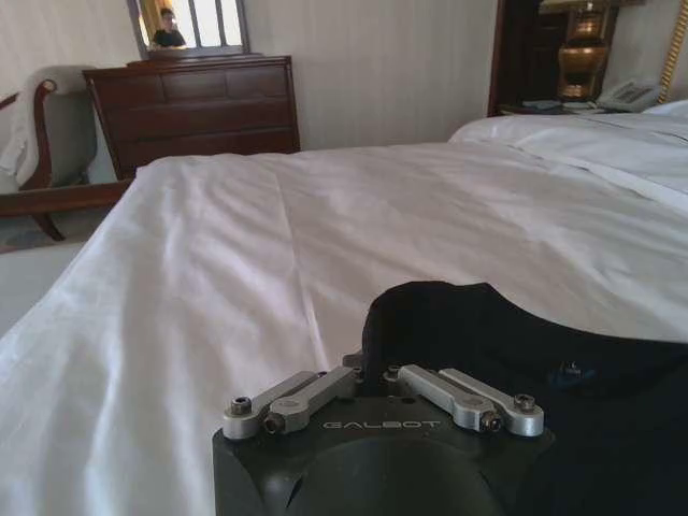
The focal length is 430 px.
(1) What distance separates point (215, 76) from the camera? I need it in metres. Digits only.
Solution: 2.447
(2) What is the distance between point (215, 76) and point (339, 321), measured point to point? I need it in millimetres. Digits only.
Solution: 2401
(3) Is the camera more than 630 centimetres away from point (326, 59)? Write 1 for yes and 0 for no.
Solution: 0
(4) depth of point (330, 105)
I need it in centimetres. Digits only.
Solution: 308.8
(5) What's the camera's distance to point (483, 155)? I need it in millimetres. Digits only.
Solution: 1169
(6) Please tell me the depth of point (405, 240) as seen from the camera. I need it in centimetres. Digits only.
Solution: 66.8
